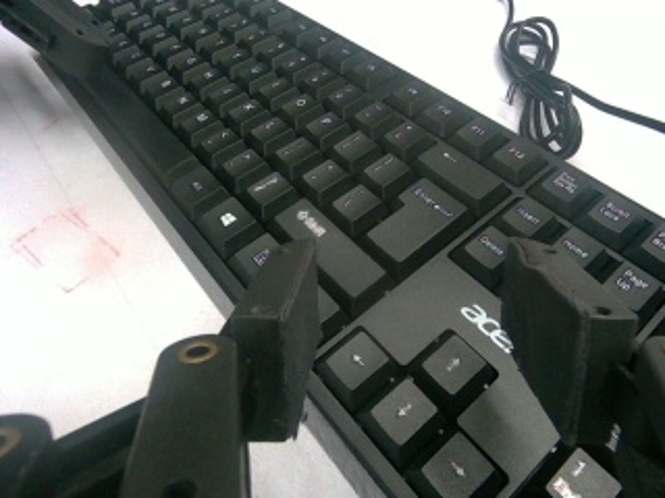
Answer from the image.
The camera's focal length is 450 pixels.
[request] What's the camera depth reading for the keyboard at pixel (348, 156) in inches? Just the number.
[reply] 6.9
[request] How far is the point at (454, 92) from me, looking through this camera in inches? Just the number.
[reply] 9.2
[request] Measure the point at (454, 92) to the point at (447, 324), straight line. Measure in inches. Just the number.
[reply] 5.8
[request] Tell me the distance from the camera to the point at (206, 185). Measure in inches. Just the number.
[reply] 7.0
